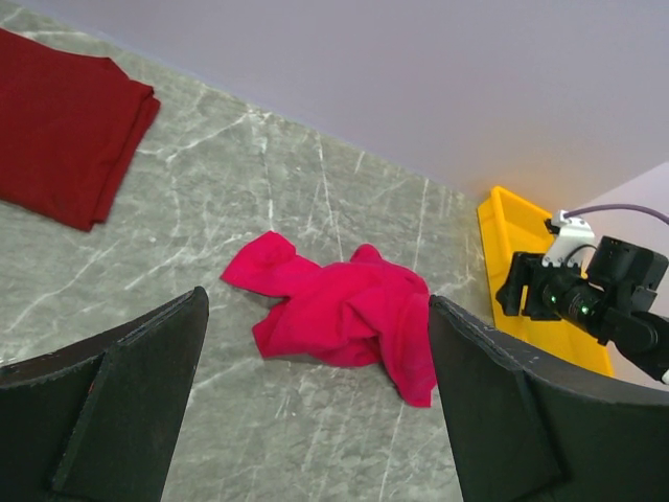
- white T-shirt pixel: no white T-shirt visible
- true distance the spot at pixel (258, 252) to the brick-red t-shirt at (63, 126): 25.7 cm
- pink t-shirt position in the image: (340, 315)
- range the spot at pixel (353, 31) to the spot at pixel (639, 293): 48.2 cm
- lens-to-spot at pixel (381, 89) distance: 62.4 cm
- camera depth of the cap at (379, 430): cap not visible
